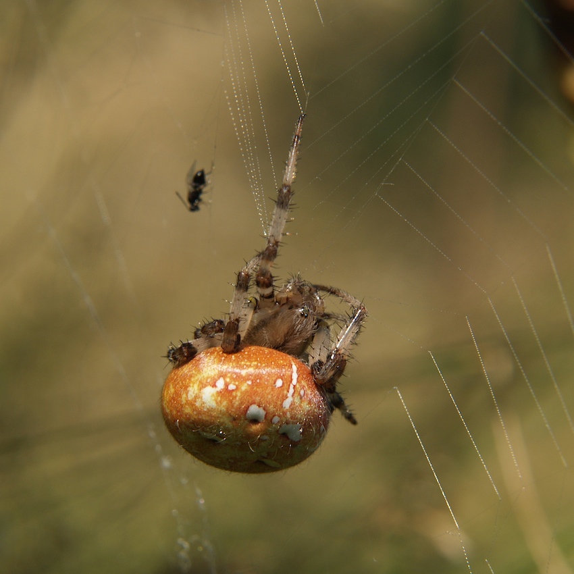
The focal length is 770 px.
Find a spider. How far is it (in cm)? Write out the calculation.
Location: (262, 365)
Endpoints: (227, 468), (302, 114)
Apparent size = √((302 - 227)² + (468 - 114)²) = 362 px
Actual size ≈ 2.8 cm
Distance = focal length × actual size / apparent size = 770 × 2.8 / 362 = 6.0 cm
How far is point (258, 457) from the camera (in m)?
0.06
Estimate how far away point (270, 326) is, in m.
0.07
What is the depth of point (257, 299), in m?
0.07
